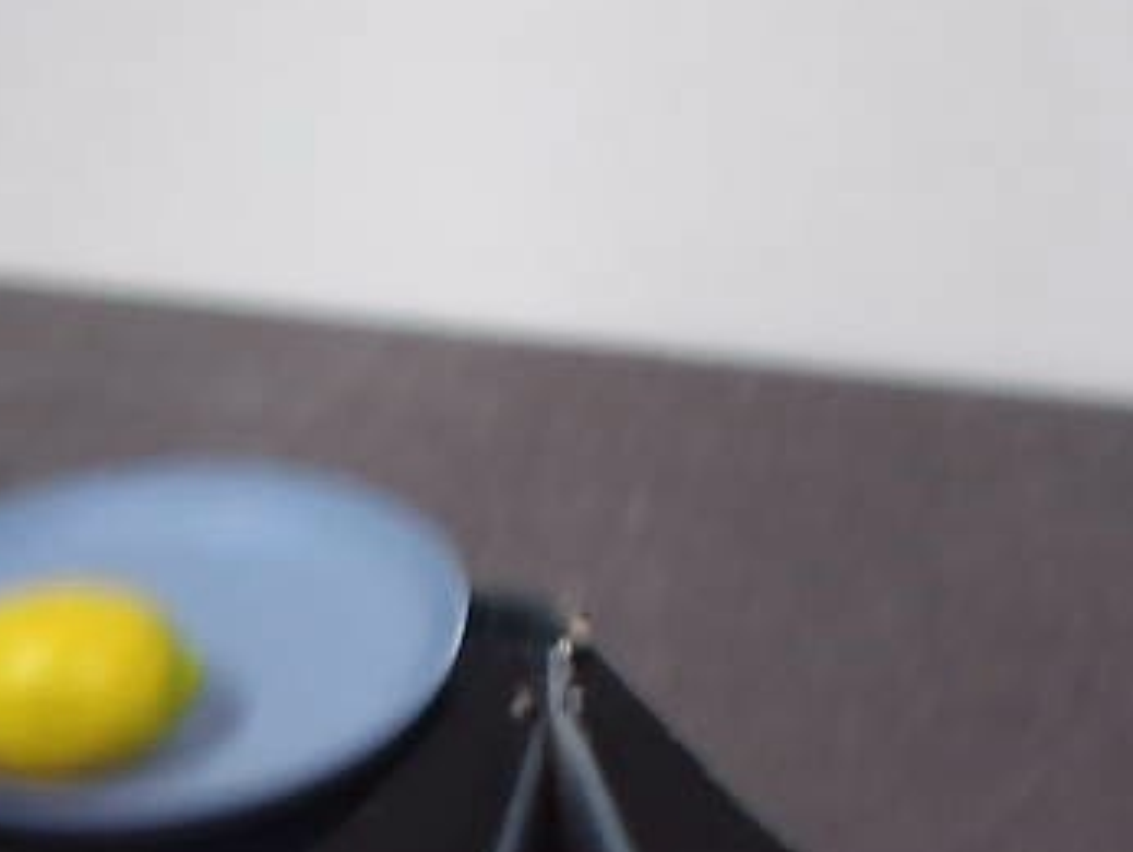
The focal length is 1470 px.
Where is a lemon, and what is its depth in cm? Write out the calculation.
Location: (57, 673)
Edges: (60, 584), (60, 781)
Apparent size = 781 - 584 = 197 px
True size ≈ 5.7 cm
Depth = focal length * true size / apparent size = 1470 * 5.7 / 197 = 42.5 cm
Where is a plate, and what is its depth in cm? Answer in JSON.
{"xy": [332, 604], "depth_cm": 52.8}
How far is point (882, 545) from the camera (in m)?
0.616
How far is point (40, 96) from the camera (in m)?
0.830
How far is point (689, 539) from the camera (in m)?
0.615
